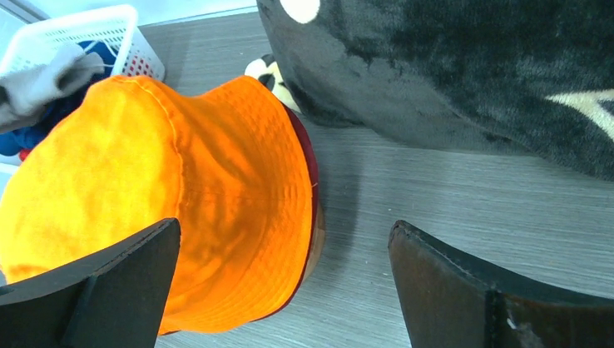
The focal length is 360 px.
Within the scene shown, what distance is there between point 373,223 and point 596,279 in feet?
0.602

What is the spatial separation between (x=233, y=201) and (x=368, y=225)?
0.184 metres

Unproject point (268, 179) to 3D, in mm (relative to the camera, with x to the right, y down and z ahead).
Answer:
(-29, 4, 267)

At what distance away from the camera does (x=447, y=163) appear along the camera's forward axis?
0.363 m

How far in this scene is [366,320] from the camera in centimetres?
34.8

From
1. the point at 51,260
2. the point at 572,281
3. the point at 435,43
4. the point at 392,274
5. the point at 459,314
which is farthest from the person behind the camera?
the point at 392,274

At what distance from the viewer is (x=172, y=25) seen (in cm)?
62.1

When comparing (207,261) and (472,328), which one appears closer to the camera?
(472,328)

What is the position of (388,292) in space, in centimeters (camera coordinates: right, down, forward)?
(7.8, 11.5, 34.8)

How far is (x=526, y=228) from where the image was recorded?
1.046 ft

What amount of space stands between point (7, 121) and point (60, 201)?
0.315m

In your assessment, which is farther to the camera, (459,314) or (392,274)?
(392,274)

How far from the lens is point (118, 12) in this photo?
1.681 feet

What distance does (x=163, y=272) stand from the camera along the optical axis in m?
0.128

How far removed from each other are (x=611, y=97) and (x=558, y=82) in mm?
28

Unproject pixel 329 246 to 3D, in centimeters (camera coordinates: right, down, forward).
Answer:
(2.4, 7.8, 38.5)

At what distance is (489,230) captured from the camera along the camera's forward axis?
330mm

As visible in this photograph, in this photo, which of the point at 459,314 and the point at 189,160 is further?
the point at 189,160

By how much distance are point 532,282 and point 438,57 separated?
0.177 m

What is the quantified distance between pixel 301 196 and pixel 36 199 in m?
0.177

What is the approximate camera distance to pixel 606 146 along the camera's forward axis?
0.236m

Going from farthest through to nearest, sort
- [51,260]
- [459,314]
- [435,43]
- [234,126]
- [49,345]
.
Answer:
[234,126] → [435,43] → [51,260] → [459,314] → [49,345]

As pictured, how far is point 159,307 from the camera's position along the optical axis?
123 millimetres
